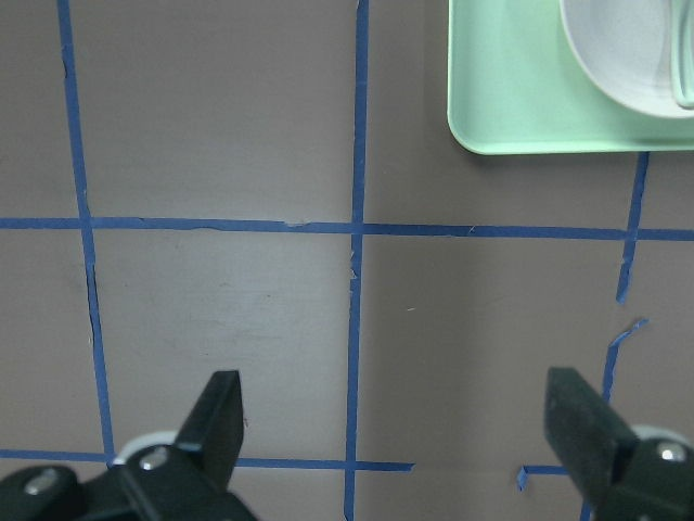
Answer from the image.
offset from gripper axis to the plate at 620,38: 7.6 inches right and 6.3 inches up
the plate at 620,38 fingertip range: 14.9 inches
